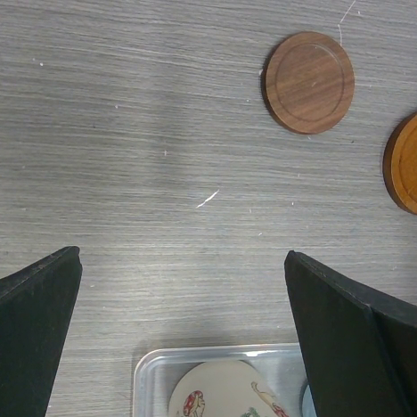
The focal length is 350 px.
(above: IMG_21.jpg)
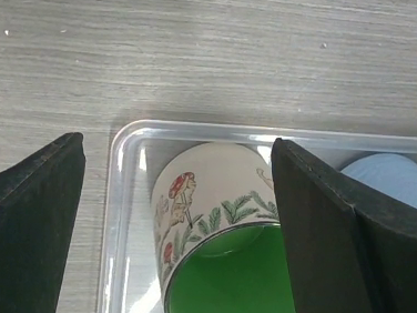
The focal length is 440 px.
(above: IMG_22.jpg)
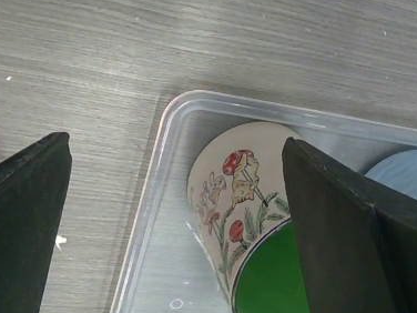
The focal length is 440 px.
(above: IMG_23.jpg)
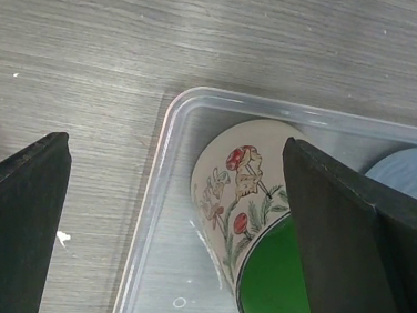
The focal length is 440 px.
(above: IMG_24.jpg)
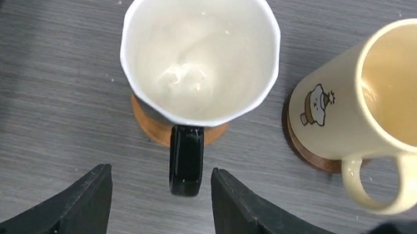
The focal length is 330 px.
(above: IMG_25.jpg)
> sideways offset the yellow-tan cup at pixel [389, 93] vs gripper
Right 17.5 centimeters
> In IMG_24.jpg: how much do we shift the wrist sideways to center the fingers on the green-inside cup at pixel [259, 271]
Right 4.3 centimeters
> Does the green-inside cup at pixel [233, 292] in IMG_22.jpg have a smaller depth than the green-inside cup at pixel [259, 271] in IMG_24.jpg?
No
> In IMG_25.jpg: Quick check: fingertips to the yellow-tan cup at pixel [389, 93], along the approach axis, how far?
About 10.3 centimeters
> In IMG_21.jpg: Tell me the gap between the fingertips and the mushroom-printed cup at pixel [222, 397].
About 18.6 centimeters
